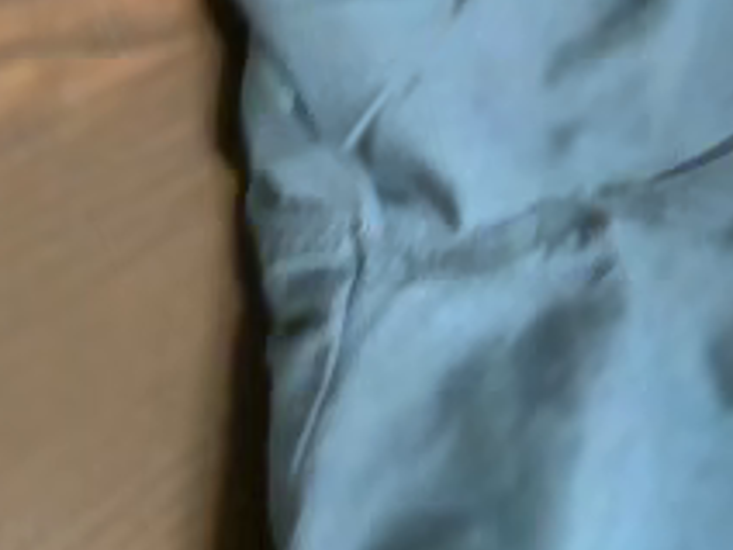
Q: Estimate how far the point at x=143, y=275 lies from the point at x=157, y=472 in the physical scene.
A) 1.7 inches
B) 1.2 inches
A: A
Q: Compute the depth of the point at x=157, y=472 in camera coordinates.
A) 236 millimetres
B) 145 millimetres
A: A
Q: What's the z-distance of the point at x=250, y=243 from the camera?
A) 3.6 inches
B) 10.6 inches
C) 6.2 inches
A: B
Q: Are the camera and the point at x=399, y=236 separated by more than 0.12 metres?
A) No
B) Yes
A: B
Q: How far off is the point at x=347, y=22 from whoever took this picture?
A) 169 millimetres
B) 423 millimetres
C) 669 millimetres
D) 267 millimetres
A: D
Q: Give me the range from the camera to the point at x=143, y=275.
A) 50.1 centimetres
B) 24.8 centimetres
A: B
